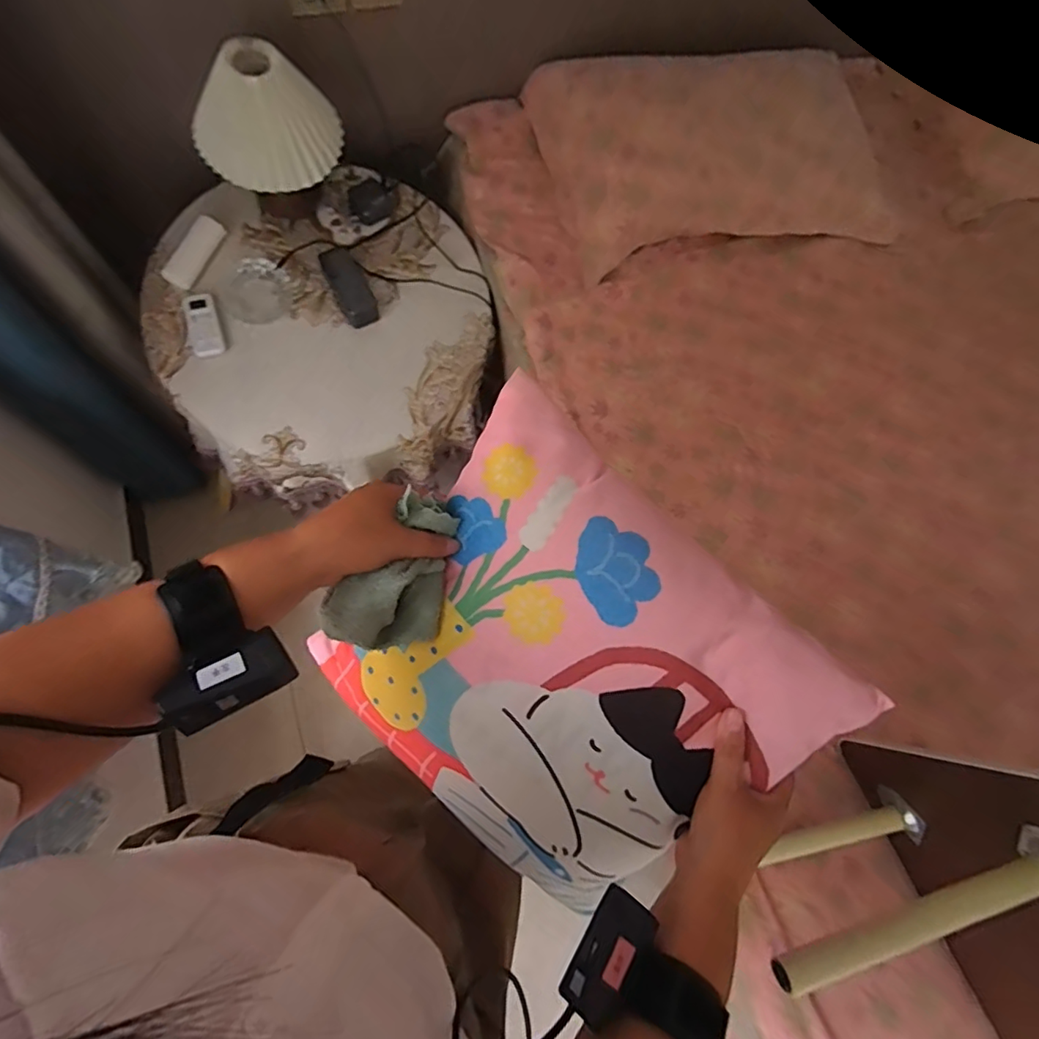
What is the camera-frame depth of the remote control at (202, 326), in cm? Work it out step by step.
Edges: (194, 294), (210, 358)
Real span across the line of sight ≈ 11.0 cm
Span in the image = √((210 - 194)² + (358 - 294)²) = 66 px
Focal length ≈ 550 px
Depth = focal length × real span / span in the image = 550 × 11.0 / 66 = 91.7 cm
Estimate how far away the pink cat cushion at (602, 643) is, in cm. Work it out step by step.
Edges: (507, 380), (880, 716)
Real span across the line of sight ≈ 41.2 cm
Span in the image = √((880 - 507)² + (716 - 380)²) = 502 px
Depth = focal length × real span / span in the image = 550 × 41.2 / 502 = 45.1 cm
